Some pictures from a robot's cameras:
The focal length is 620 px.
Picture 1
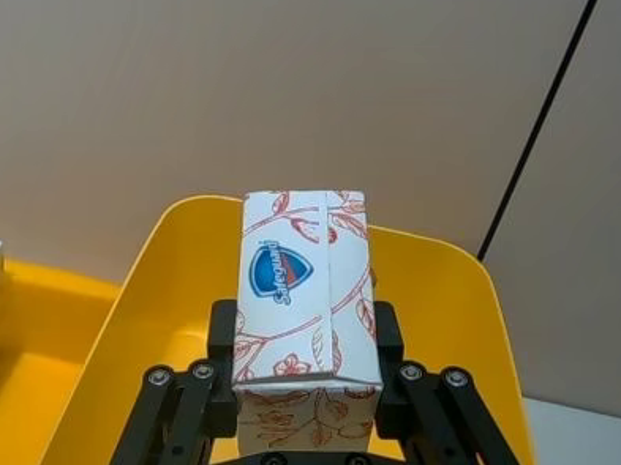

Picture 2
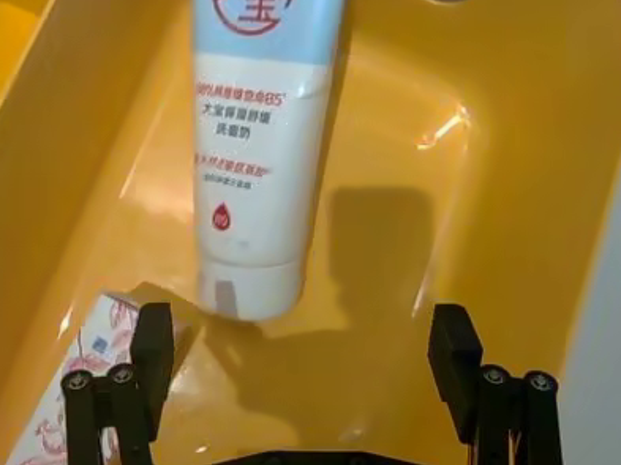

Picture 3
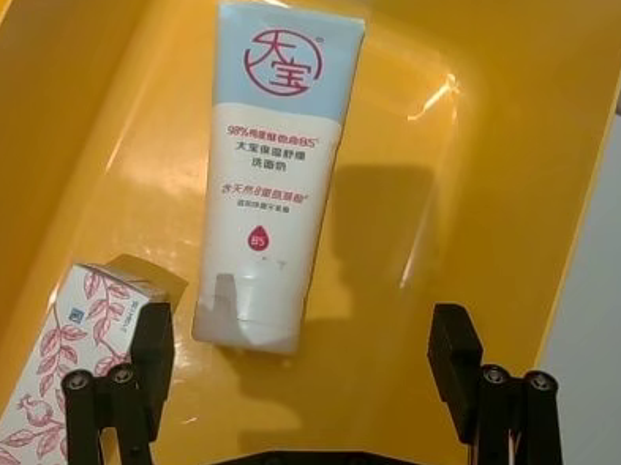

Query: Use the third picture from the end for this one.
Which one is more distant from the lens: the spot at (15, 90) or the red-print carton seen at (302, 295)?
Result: spot at (15, 90)
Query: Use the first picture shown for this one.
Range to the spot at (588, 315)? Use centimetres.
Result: 41.7
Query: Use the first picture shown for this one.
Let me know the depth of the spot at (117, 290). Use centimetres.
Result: 37.6
